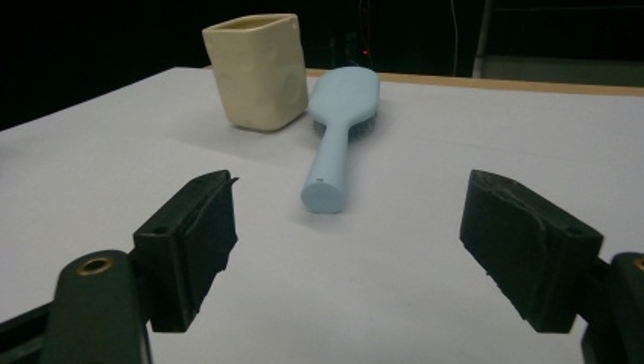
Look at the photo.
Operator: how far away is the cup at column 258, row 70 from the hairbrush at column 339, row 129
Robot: 10.1 cm
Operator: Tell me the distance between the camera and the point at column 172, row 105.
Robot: 47.5 cm
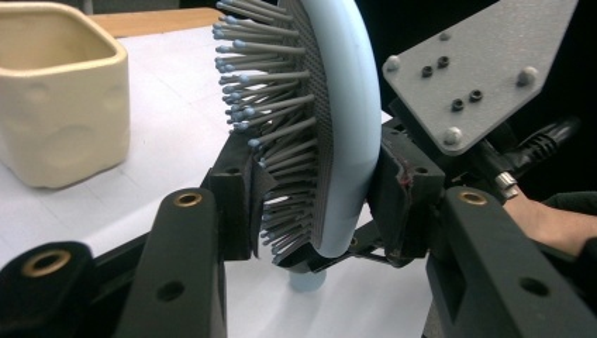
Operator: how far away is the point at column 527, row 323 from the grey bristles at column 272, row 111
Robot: 8.1 cm
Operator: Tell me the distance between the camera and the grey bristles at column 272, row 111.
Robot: 10.1 cm
